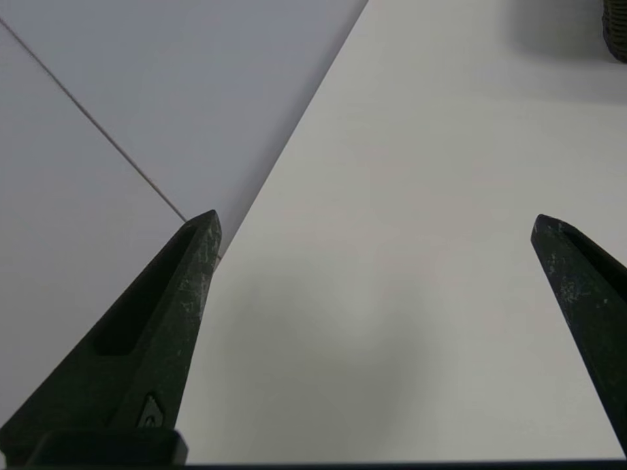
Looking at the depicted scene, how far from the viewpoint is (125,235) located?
0.273 m

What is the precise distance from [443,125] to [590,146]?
11.0 cm

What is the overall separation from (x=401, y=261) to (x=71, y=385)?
0.774ft

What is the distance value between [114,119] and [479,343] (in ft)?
0.818

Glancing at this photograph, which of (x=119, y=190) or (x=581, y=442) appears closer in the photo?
(x=581, y=442)

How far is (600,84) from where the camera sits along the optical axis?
0.318 metres

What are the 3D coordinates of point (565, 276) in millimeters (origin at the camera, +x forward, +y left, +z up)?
(102, -64, -11)

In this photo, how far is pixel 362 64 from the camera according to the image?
42.2cm

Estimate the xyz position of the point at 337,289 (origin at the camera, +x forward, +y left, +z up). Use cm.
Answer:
(28.7, -1.7, -3.7)

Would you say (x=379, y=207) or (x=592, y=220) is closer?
(x=592, y=220)

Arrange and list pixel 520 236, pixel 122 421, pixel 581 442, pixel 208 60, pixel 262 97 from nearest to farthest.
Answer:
pixel 122 421 < pixel 581 442 < pixel 520 236 < pixel 208 60 < pixel 262 97

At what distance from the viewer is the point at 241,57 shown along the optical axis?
1.102 feet

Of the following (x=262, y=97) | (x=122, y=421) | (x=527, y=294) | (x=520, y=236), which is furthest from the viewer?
(x=262, y=97)

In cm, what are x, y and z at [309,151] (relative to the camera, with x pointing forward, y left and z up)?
(37.4, 0.3, 7.4)

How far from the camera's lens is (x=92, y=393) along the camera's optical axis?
0.069 meters

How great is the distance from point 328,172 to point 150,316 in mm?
279

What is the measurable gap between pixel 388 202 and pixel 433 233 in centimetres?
4.5

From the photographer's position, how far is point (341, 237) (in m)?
0.311

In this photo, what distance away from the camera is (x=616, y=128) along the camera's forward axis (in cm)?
29.1

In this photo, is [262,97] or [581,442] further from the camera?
[262,97]

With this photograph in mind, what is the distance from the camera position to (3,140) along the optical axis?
0.229 metres

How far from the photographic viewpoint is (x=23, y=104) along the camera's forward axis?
0.231 metres

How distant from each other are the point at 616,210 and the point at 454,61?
205 millimetres
